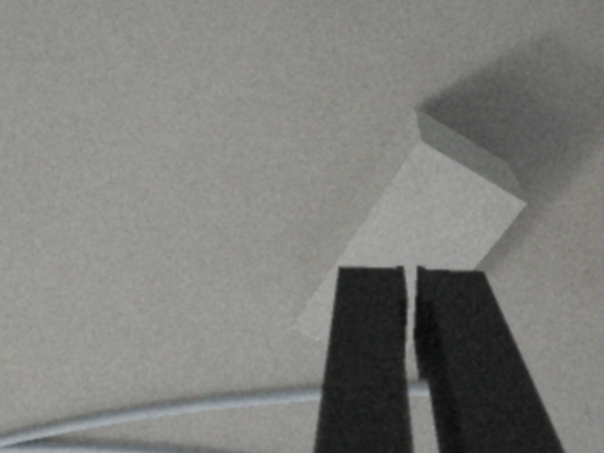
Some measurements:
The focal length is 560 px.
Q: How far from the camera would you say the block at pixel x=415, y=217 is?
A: 0.181 m
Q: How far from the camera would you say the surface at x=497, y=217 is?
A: 0.178 m
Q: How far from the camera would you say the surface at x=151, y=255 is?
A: 0.244 m
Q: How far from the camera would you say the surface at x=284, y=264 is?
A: 0.239 m
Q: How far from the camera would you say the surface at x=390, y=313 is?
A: 0.102 m
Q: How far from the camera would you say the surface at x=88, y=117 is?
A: 0.218 m
